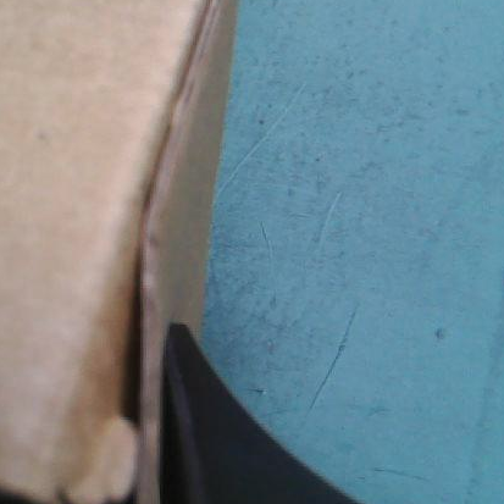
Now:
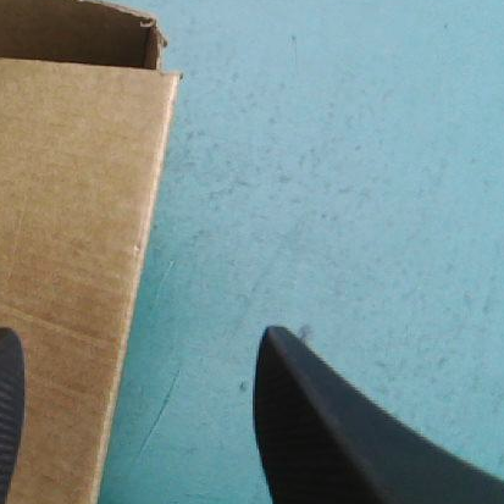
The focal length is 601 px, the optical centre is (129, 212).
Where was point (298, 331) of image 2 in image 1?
[503, 271]
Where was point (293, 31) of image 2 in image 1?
out of view
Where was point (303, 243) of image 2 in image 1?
[495, 176]
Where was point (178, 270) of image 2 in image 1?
[346, 202]
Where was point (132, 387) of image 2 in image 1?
[298, 327]
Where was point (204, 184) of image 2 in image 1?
[369, 119]
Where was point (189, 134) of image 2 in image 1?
[350, 73]
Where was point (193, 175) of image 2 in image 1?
[356, 110]
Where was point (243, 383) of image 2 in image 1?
[439, 330]
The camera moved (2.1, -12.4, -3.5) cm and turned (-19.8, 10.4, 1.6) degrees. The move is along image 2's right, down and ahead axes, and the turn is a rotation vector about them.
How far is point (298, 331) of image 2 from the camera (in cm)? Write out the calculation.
Same point in image 1: (503, 271)
Lens distortion: small
Without the rotation = (503, 271) rotated by (19.8, -10.4, -1.6) degrees = (372, 55)
Parallax in y = 55 - 331 = -276 px
Pixels from centre = 55 - 212 = -157 px
Depth = (focal length · move down - pixels from centre · move ahead) / parallax = (601 · (-12.4) - (-157) · (-3.5)) / (-276) = (-7452.4 - 549.5) / (-276) = -8001.9 / (-276) = 29.0 cm
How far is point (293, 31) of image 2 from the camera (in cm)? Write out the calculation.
Same point in image 1: out of view, so can't triangulate
Estimated depth ≈ 29.7 cm
